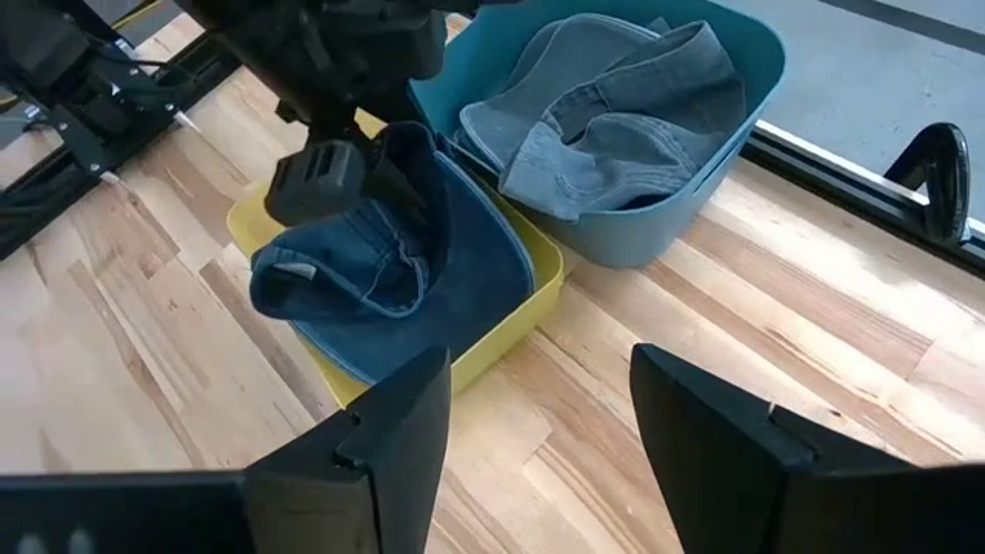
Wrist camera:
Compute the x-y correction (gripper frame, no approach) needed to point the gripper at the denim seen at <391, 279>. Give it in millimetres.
97 millimetres left, 85 millimetres down
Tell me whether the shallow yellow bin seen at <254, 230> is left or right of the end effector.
Left
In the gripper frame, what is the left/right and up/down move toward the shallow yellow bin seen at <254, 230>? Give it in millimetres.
237 millimetres left, 64 millimetres down
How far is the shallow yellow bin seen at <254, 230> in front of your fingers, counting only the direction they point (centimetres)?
~34.6 centimetres
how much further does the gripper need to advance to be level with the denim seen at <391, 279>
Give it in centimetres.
~27.4 centimetres
